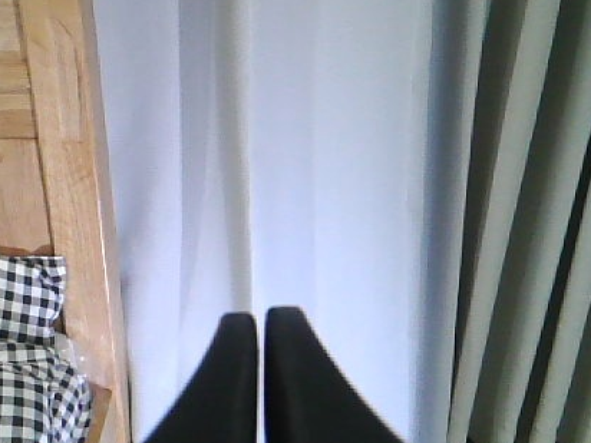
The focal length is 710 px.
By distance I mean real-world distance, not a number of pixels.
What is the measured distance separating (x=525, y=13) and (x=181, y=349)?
25.03 inches

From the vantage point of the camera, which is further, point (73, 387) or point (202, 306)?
point (202, 306)

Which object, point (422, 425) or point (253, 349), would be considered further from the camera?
point (422, 425)

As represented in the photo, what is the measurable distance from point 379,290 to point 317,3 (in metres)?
0.386

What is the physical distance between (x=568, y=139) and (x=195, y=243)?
0.536m

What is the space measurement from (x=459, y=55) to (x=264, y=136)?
0.298 m

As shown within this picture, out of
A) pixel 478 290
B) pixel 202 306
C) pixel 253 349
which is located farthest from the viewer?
pixel 478 290

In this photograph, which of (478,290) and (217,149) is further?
(478,290)

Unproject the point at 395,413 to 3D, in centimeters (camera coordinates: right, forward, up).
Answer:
(14.0, 103.7, -27.1)

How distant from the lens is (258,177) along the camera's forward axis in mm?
863

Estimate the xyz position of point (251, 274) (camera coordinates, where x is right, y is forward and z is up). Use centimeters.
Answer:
(-5.5, 90.1, -6.7)

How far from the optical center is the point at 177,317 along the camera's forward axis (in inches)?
38.55

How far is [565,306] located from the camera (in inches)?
44.54

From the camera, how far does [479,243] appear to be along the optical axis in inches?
42.59

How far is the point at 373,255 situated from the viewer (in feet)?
3.131

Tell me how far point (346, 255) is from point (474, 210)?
0.786ft

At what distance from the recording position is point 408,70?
2.839ft

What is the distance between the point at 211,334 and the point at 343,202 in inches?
10.08

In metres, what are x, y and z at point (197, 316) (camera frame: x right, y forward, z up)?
(-0.134, 0.976, -0.129)

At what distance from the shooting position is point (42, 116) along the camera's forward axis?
0.752 meters

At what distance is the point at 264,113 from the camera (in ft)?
2.759

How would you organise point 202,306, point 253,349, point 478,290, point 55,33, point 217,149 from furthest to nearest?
point 478,290 > point 202,306 > point 217,149 > point 55,33 > point 253,349

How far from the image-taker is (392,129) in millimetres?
892
